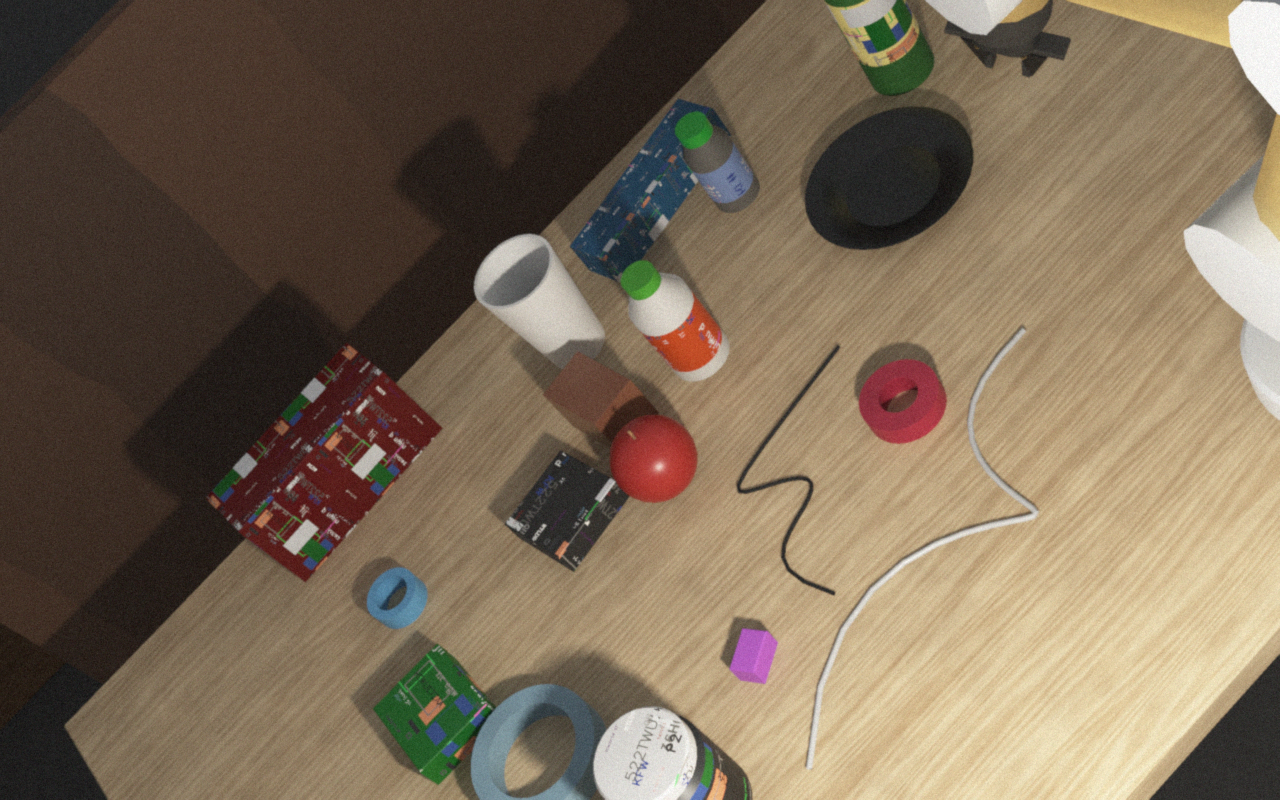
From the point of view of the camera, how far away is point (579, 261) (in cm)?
165.5

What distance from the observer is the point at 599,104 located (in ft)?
6.351

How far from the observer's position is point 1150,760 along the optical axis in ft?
3.796

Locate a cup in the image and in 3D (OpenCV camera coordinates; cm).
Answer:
(547, 308), at (-7.8, -7.7, 151.0)

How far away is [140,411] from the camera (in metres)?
1.784

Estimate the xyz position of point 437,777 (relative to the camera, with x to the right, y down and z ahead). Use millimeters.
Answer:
(-158, 295, 1406)

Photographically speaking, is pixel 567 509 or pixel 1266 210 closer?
pixel 1266 210

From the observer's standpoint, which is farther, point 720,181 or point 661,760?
point 720,181

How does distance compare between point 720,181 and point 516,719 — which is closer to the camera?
point 516,719

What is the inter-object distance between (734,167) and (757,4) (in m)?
0.502

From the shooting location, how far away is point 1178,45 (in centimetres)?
146.0

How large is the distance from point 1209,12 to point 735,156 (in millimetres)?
661

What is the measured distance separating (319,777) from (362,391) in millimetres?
326

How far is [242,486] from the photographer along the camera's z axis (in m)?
1.558

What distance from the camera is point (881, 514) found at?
1.353 metres

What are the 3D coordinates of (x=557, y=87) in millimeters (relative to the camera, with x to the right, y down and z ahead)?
(-87, -329, 1893)

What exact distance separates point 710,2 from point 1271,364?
909mm

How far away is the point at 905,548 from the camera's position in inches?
52.27
